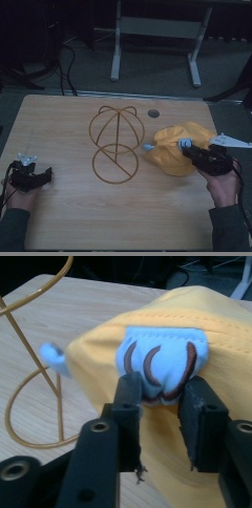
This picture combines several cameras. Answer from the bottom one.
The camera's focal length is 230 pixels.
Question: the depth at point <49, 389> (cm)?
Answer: Around 35.3 centimeters

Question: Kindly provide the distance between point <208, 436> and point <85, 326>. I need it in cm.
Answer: Around 41.0 centimeters

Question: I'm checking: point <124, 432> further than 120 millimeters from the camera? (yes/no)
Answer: No

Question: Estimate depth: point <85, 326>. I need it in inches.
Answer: Around 17.7 inches

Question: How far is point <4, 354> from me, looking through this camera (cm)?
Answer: Around 44.0 centimeters

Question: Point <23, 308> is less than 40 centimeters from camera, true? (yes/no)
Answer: No

